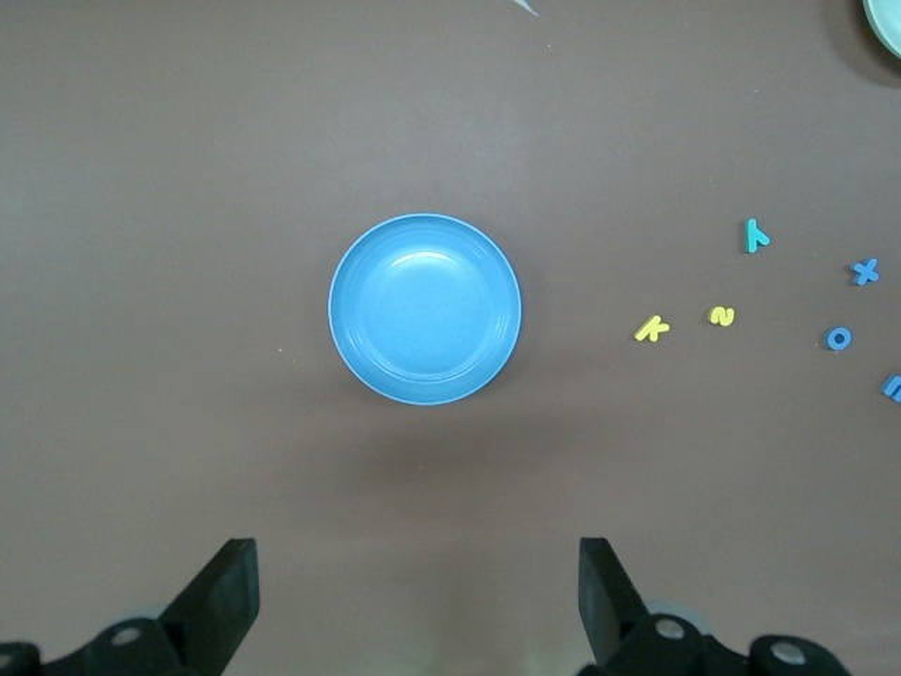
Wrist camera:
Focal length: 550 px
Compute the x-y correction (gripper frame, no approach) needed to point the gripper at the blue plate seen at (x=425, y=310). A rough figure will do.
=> The alignment correction needed for the blue plate seen at (x=425, y=310) in the gripper's own frame is 2 cm to the left and 6 cm up.
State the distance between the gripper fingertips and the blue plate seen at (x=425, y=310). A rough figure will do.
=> The blue plate lies roughly 42 cm from the fingertips.
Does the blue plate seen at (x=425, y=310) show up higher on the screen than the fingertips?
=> Yes.
